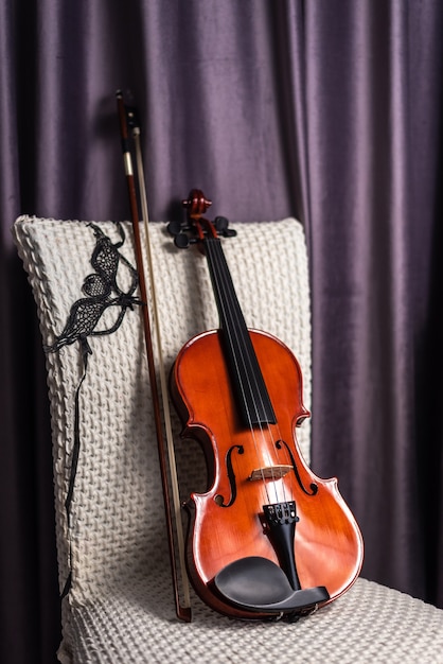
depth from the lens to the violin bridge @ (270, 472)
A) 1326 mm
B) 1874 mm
A)
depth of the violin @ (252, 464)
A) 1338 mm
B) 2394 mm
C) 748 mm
A)
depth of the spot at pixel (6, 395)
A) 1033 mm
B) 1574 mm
B)
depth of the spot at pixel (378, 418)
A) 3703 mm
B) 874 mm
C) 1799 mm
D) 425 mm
C)
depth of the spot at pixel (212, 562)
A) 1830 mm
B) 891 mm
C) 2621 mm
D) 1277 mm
D)
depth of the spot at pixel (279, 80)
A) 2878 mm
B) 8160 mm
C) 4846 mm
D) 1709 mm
D)
